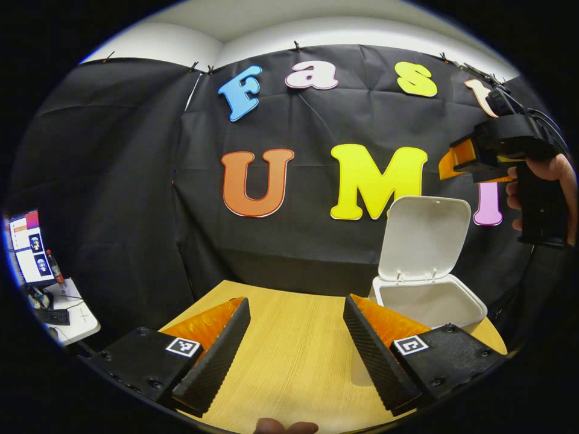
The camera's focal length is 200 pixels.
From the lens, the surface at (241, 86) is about 64 cm away.
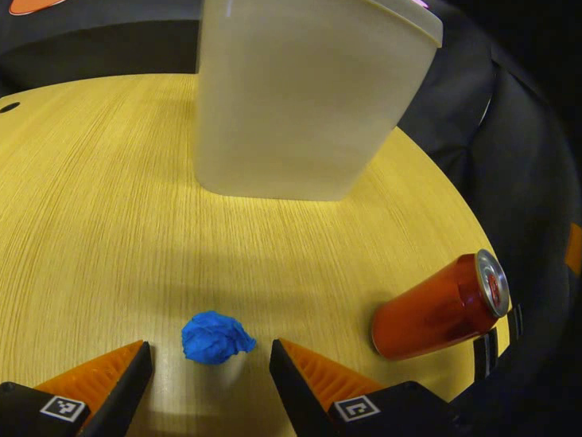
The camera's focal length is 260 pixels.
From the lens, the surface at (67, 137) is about 21 cm away.
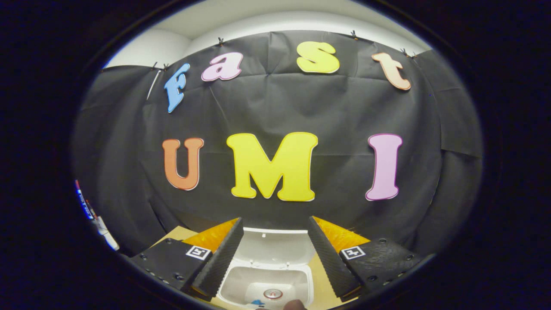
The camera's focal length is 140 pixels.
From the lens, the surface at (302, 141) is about 49 cm away.
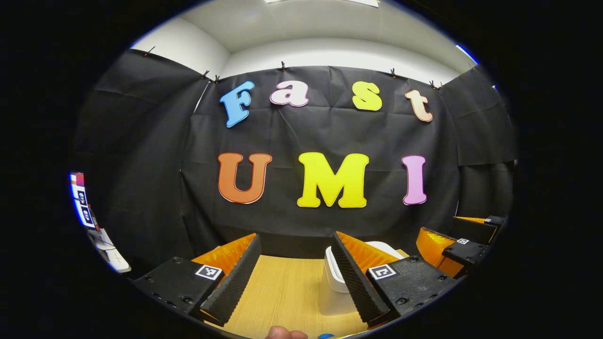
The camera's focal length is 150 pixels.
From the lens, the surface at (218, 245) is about 65 cm away.
